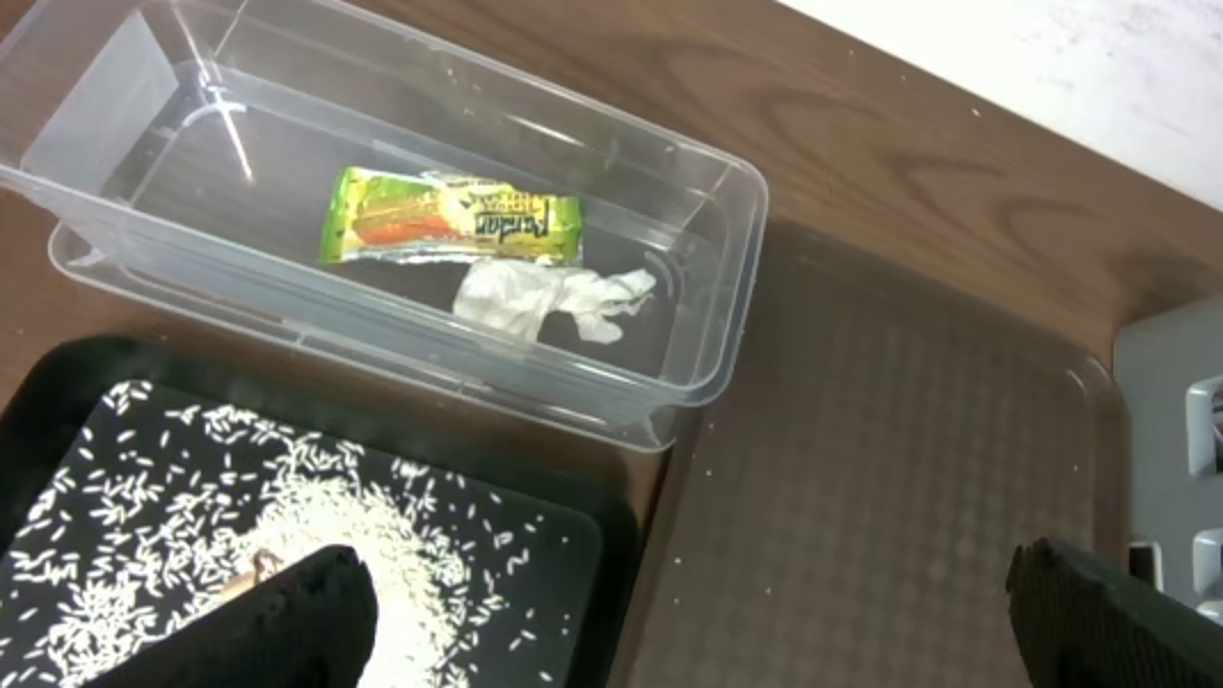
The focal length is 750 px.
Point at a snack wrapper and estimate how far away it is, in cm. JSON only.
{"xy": [435, 216], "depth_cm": 40.8}
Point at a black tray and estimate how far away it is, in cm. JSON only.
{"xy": [90, 364], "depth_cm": 34.4}
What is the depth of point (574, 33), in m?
0.51
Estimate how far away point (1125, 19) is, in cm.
51.0
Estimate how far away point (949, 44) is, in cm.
56.8
